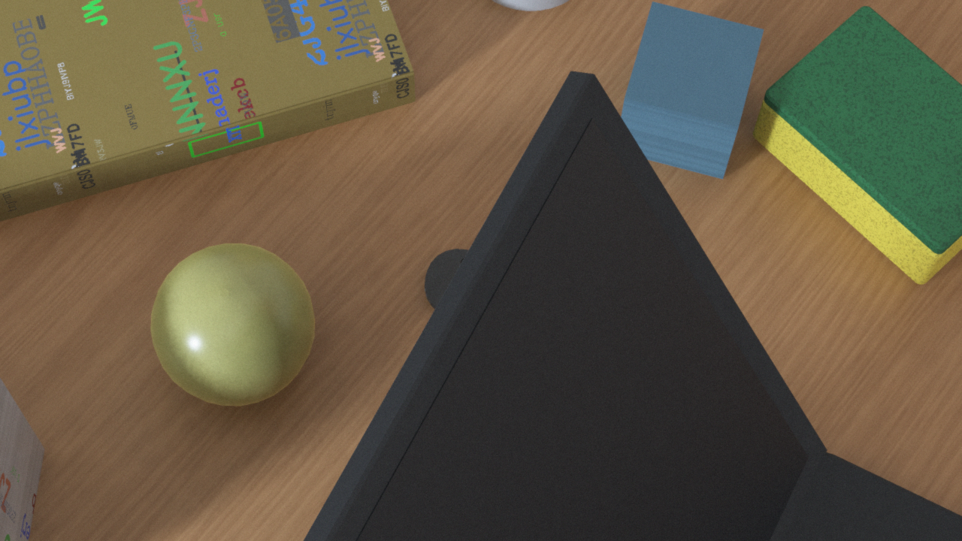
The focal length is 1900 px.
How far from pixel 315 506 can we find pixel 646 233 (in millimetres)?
183

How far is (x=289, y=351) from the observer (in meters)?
0.647

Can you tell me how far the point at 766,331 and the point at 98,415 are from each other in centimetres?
24.3

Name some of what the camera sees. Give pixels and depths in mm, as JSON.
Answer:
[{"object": "block", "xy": [690, 88], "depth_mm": 688}, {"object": "ball", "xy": [232, 324], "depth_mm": 636}]

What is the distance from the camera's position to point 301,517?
2.185ft

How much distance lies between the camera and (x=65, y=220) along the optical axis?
710 millimetres

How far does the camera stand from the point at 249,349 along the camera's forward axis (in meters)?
0.638

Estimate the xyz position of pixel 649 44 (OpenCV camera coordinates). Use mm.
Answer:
(62, -82, 695)

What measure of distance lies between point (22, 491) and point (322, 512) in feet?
0.694

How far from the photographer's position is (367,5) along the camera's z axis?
2.371 feet

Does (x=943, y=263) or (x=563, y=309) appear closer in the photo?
(x=563, y=309)

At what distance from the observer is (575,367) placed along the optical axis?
53.5cm

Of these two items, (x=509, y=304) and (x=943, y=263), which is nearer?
(x=509, y=304)

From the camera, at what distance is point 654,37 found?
0.696 metres

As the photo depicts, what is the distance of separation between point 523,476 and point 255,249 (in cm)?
17.3

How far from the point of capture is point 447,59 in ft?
2.427

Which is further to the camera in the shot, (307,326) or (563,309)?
(307,326)

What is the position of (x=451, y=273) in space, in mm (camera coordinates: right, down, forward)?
(-11, 1, 700)
